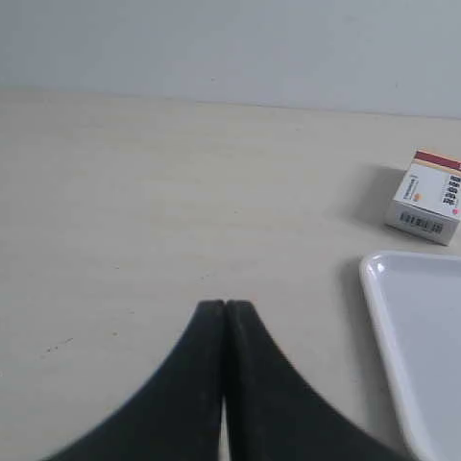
- the tray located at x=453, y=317 L/R of the fingertips: Right
- jaw tips to the tray forward along the approach axis: 209 mm
